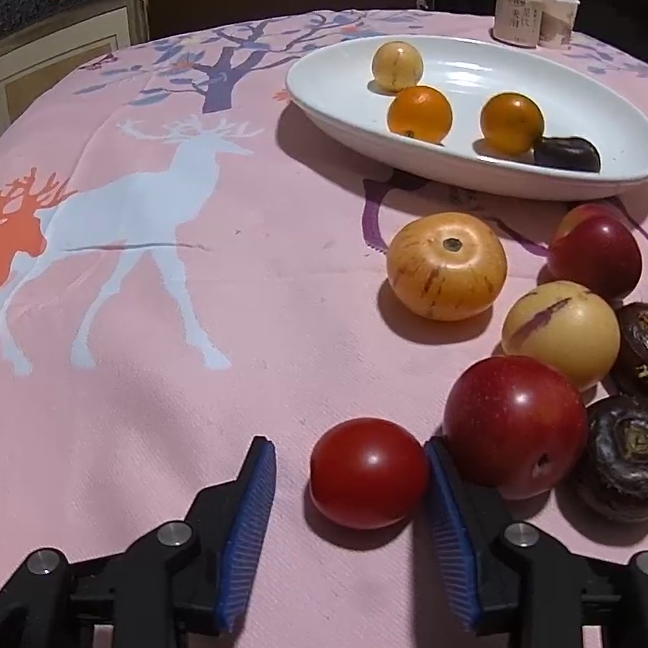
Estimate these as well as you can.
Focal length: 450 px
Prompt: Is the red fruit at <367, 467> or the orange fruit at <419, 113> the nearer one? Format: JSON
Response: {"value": "red fruit"}

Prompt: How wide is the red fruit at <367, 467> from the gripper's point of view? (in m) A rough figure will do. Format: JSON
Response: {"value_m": 0.03}

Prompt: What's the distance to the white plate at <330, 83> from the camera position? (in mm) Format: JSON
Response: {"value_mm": 283}

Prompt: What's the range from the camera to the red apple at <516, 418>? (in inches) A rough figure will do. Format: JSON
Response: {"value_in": 4}

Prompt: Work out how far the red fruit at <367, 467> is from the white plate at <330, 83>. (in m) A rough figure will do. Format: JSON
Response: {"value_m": 0.28}

